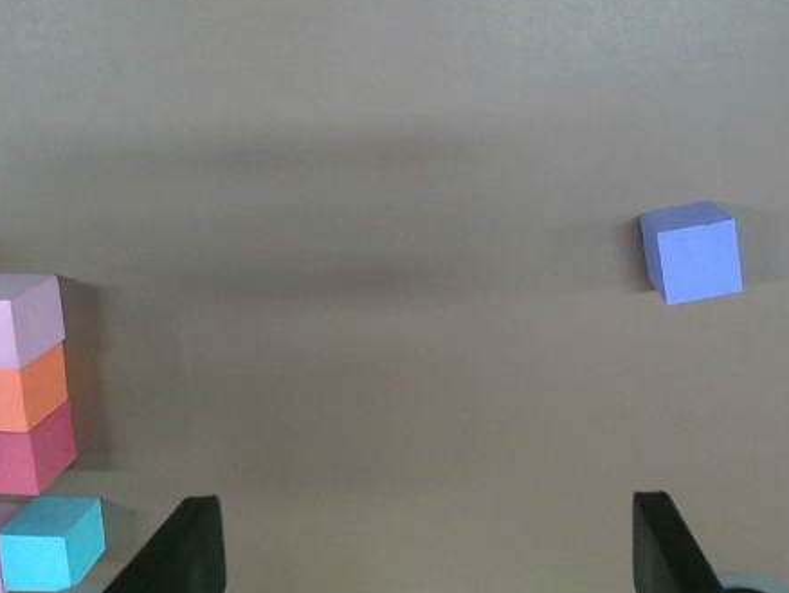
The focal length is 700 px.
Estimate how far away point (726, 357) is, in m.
0.61
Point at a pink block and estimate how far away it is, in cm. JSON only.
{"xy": [6, 462], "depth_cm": 58.7}
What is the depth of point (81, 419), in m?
0.64
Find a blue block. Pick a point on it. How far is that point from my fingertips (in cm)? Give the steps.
Where the fingertips would meet: at (430, 503), depth ≈ 16.4 cm
Blue block: at (690, 238), depth ≈ 52.0 cm
Ahead = object depth - fingertip depth = 52.0 - 16.4 = 35.6 cm
Right of the fingertips ≈ 17.1 cm
Down from the fingertips ≈ -6.8 cm
Straight-line distance = √(ahead² + right² + down²) = √(35.6² + 17.1² + (-6.8)²) = 40.1 cm
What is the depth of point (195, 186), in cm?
58.0
